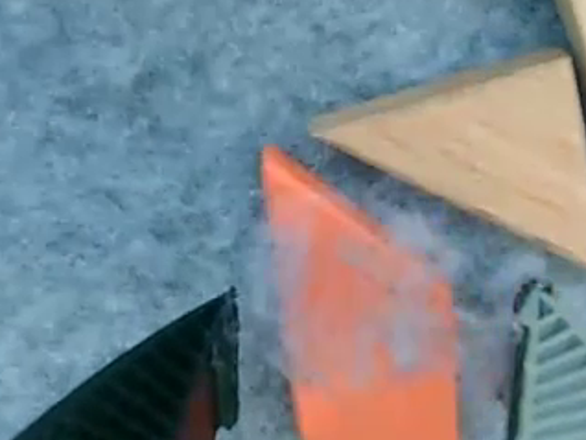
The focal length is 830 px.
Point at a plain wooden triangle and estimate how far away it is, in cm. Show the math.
Position in the image: (494, 148)
Edge pixels: (456, 205), (528, 56)
Size in pixels = √((528 - 456)² + (205 - 56)²) = 165 px
Physical size ≈ 2.1 cm
Distance from the camera = focal length × physical size / size in pixels = 830 × 2.1 / 165 = 10.6 cm
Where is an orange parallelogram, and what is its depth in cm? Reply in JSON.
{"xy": [365, 339], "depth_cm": 11.6}
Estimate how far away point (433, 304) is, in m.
0.115
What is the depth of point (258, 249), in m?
0.123
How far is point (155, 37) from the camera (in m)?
0.110
